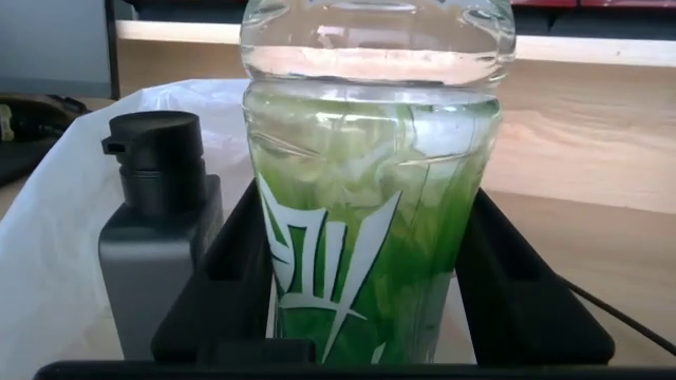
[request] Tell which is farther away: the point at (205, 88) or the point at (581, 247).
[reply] point at (581, 247)
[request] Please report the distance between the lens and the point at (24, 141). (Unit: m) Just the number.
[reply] 0.531
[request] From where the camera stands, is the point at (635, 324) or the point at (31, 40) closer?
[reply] point at (635, 324)
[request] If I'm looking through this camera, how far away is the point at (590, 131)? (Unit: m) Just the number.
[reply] 0.397
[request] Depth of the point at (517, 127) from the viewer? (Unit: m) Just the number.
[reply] 0.413
